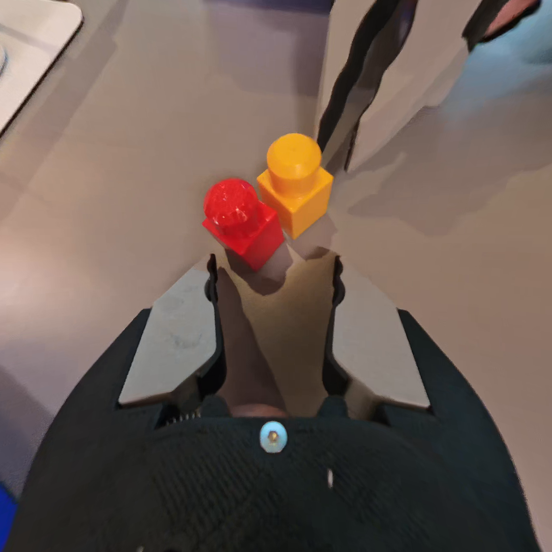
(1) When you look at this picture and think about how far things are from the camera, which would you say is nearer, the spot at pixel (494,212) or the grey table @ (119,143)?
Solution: The spot at pixel (494,212) is nearer the lens.
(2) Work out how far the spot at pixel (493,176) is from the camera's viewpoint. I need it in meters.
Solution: Looks like 0.157m.
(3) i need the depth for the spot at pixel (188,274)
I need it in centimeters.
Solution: 11.0cm.
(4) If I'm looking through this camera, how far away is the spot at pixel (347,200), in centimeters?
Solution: Looks like 16.4cm.
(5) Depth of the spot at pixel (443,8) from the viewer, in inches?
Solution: I'd estimate 3.6in.
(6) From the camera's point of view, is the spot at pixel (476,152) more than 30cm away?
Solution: no
